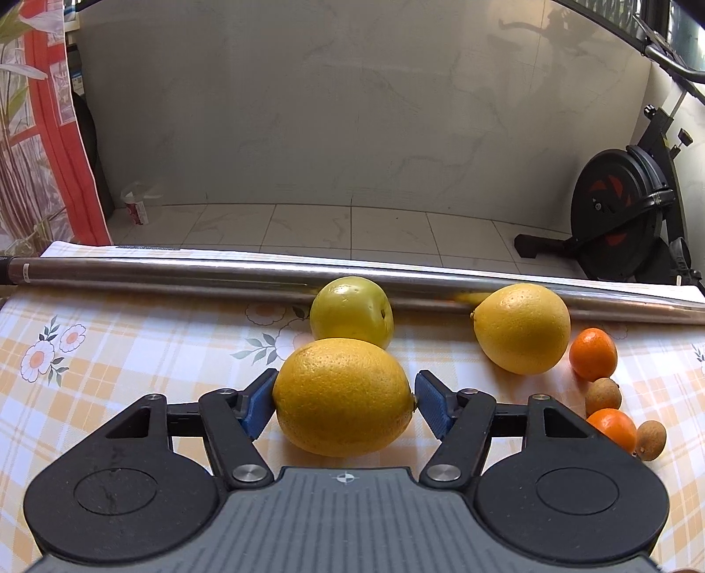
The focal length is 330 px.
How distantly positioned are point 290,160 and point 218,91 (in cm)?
38.0

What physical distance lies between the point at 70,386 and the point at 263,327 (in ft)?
0.475

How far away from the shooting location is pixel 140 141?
101.2cm

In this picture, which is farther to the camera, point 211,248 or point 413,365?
point 211,248

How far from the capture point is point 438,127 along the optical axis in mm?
1016

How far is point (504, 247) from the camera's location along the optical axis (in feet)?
3.763

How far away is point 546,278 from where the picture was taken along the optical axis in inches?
9.77

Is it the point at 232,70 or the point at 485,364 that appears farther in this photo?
the point at 232,70

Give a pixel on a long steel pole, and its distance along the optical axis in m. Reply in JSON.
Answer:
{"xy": [176, 269], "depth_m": 0.209}

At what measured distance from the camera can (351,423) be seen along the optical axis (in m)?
0.113

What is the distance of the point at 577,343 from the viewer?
181 mm

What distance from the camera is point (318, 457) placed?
0.150 metres

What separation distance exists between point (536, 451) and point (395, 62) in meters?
1.133

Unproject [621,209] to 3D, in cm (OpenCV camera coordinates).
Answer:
(90.5, -28.9, 77.3)

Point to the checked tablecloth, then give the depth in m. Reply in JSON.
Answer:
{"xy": [110, 375], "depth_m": 0.168}

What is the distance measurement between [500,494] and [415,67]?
3.772 feet

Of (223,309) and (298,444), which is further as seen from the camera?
(223,309)

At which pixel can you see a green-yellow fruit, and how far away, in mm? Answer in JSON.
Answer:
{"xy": [351, 311], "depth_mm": 168}

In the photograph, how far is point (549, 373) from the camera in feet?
0.625

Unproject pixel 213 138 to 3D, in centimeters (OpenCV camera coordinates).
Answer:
(-48.6, -58.7, 104.5)

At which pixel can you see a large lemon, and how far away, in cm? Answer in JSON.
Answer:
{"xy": [339, 384], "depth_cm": 11.5}

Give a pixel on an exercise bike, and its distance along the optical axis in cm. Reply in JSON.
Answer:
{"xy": [617, 221], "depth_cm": 79.1}
